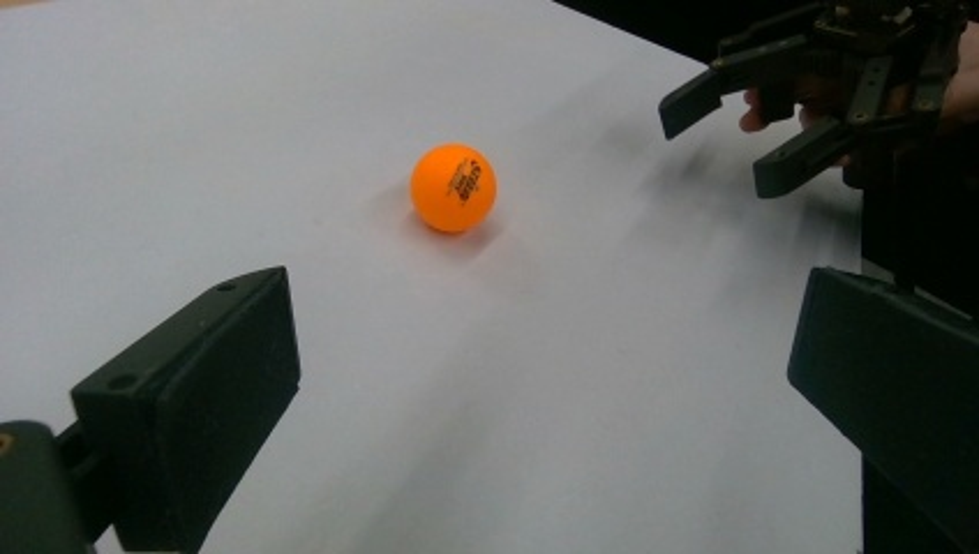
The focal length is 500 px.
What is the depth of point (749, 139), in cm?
38.1
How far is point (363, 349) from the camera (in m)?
0.19
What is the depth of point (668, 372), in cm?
21.4
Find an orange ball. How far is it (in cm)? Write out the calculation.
Position in the image: (453, 178)
Edge pixels: (453, 144), (453, 231)
Apparent size = 231 - 144 = 87 px
Real size ≈ 3.9 cm
Depth = focal length · real size / apparent size = 500 · 3.9 / 87 = 22.4 cm
